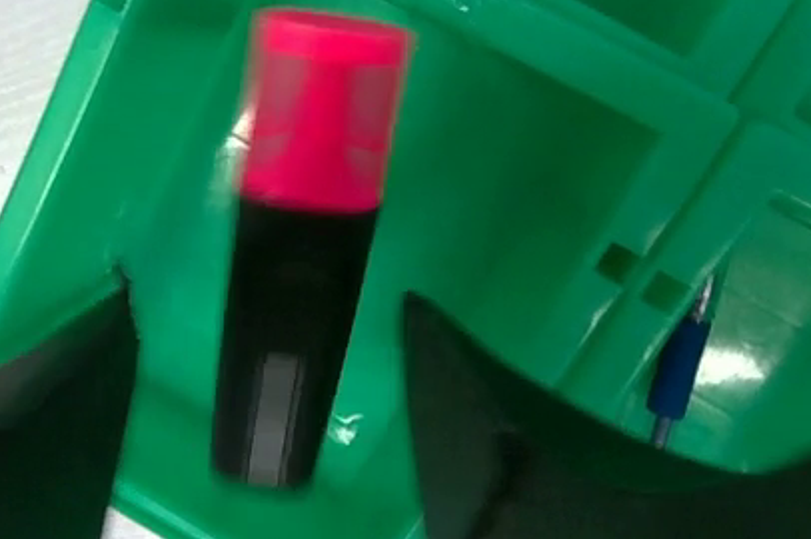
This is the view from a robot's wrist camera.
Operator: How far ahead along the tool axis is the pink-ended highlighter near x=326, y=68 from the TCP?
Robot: 23 mm.
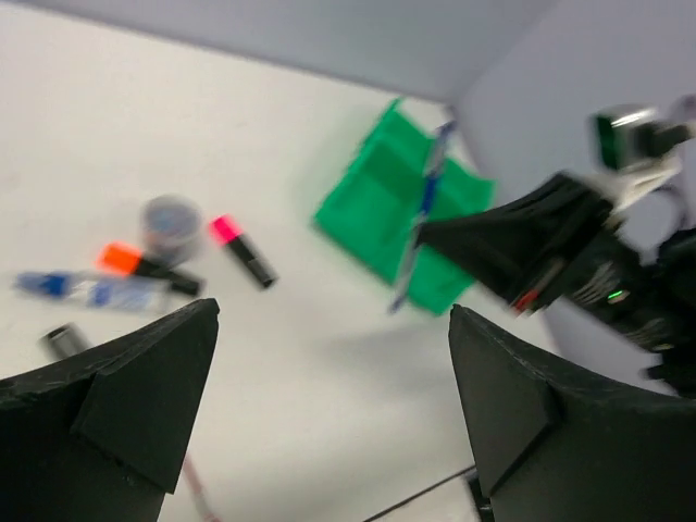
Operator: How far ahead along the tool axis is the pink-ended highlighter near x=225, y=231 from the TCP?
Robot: 281 mm.
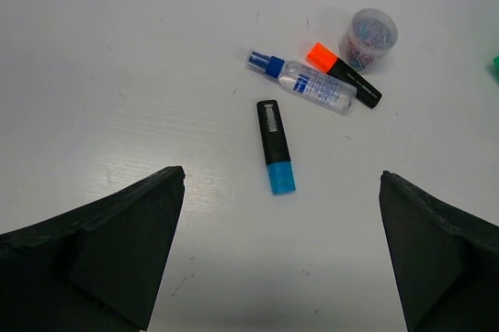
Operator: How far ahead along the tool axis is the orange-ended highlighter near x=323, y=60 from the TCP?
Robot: 263 mm.
